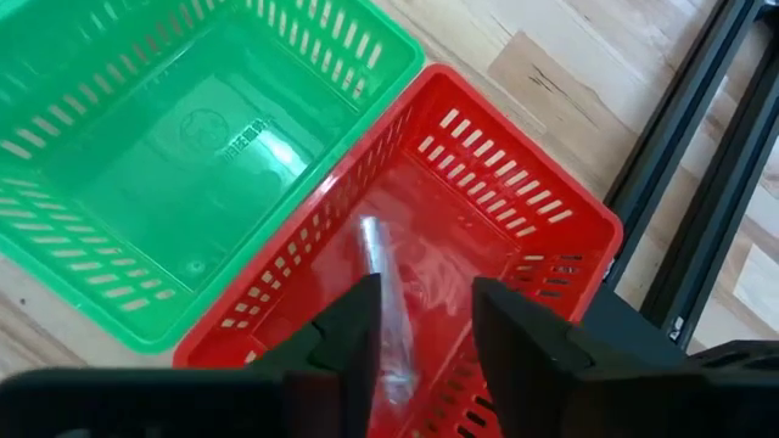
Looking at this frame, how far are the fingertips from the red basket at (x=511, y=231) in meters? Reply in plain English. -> The fingertips are 0.118 metres from the red basket at (x=511, y=231).
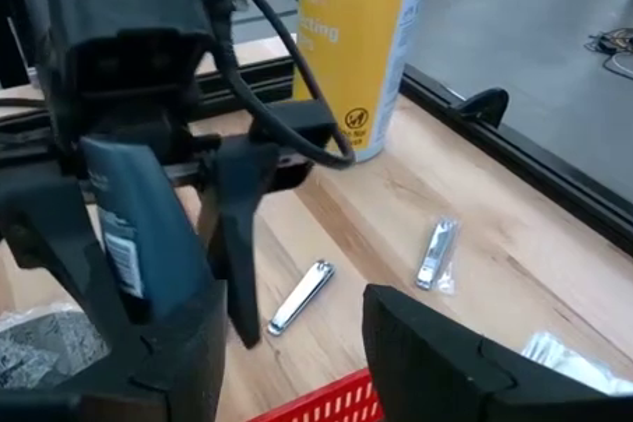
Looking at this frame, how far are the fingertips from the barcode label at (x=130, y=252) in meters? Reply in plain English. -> The fingertips are 0.071 metres from the barcode label at (x=130, y=252).
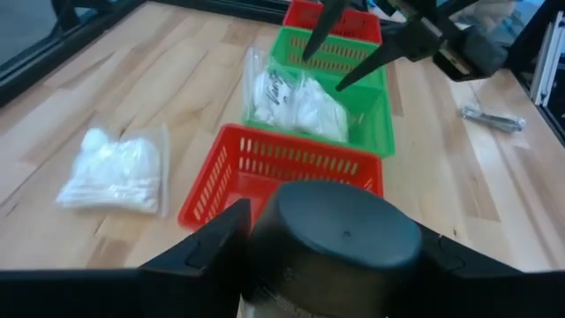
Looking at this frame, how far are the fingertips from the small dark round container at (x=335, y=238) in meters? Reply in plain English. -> The fingertips are 0.043 metres from the small dark round container at (x=335, y=238).
